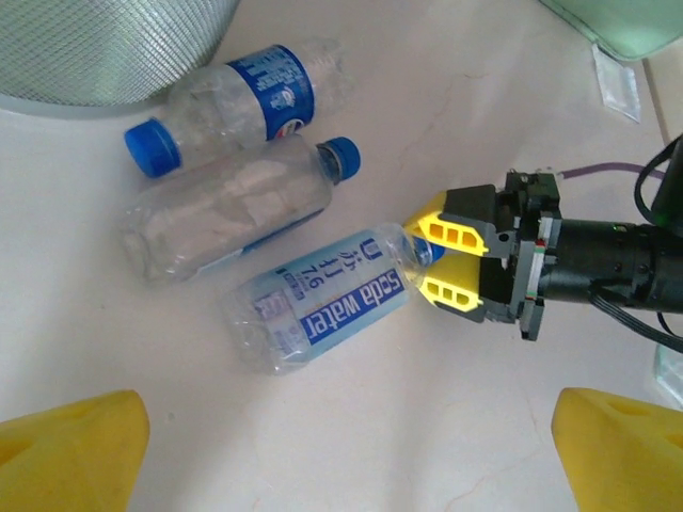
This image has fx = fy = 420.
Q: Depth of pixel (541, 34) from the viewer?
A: about 55.5 cm
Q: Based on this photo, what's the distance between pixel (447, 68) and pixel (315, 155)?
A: about 24.1 cm
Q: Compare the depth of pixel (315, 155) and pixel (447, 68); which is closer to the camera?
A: pixel (315, 155)
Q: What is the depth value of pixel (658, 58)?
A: about 76.5 cm
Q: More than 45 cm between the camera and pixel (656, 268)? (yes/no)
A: no
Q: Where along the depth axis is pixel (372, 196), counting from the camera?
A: about 34.6 cm
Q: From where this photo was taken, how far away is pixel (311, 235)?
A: about 30.8 cm
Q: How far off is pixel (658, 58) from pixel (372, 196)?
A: about 76.5 cm
